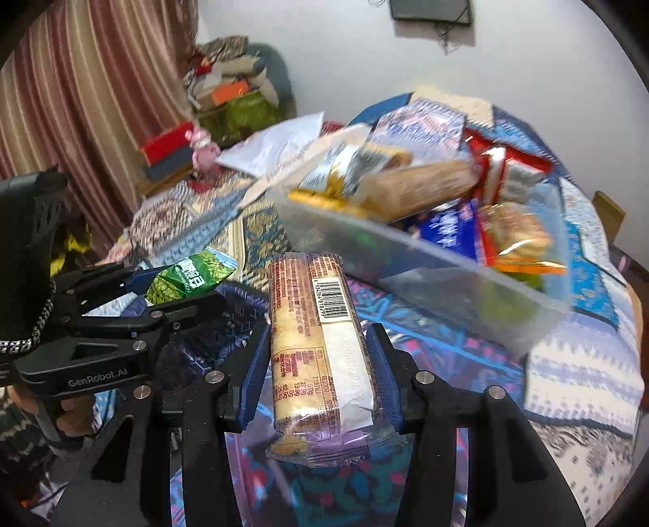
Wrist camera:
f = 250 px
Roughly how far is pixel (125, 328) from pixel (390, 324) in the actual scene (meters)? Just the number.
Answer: 0.177
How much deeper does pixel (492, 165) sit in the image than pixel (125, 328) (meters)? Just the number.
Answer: 0.074
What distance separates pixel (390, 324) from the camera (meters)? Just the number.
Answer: 0.186
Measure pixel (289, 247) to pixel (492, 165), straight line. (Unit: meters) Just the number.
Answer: 0.222
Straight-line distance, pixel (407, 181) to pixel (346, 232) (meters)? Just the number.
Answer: 0.059
